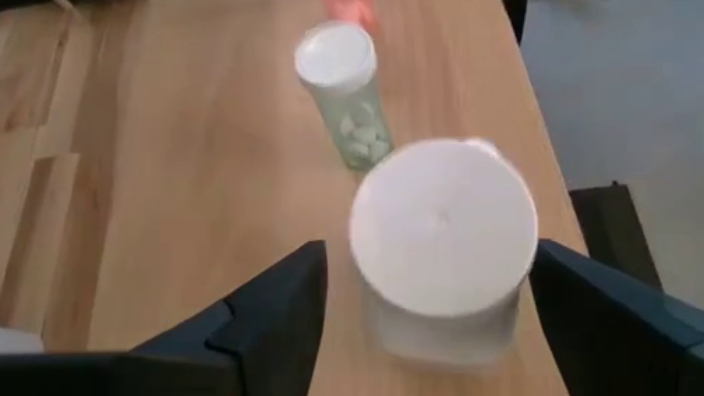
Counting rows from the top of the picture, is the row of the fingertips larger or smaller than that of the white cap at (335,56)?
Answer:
The row number is larger for the fingertips.
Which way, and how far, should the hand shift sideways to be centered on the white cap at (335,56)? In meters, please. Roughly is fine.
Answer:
Roughly 0.03 m left for the white cap at (335,56).
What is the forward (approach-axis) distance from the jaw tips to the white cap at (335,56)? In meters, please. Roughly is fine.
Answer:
0.06 m ahead.
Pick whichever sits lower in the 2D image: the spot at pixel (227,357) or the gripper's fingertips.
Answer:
The spot at pixel (227,357) is lower in the 2D image.
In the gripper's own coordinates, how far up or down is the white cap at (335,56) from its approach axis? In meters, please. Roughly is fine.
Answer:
The TCP, moving up or down in the gripper's frame to center on the white cap at (335,56), needs to go 0.04 m up.
